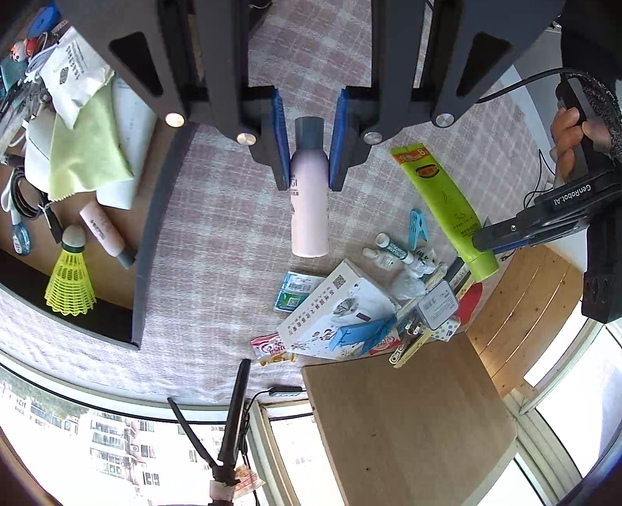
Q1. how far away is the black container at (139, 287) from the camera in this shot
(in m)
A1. 0.156 meters

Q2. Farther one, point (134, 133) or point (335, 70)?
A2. Point (335, 70)

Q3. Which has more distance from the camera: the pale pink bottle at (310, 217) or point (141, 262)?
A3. Point (141, 262)

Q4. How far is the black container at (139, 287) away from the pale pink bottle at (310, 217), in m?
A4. 0.151 meters

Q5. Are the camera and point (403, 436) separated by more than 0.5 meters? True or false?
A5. False

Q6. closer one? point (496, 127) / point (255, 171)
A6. Point (255, 171)

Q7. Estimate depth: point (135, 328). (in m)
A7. 0.171 meters

